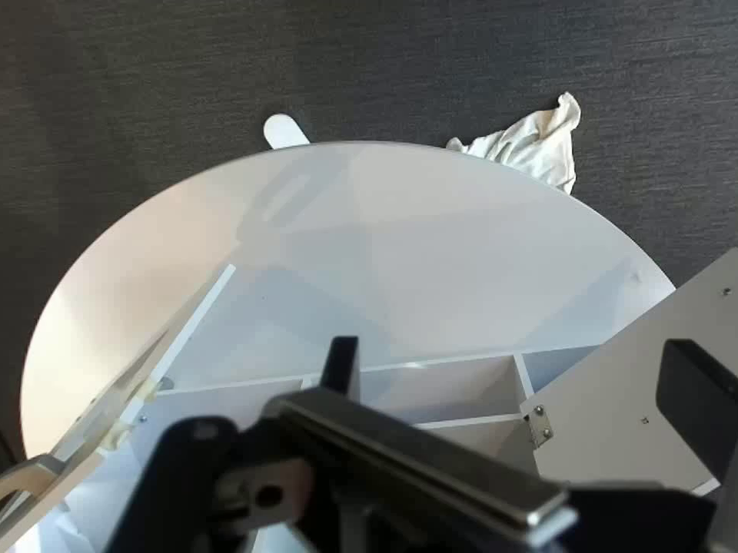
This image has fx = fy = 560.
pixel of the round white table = (403, 223)
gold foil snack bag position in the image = not visible
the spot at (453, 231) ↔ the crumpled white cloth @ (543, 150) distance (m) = 0.793
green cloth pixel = not in this picture
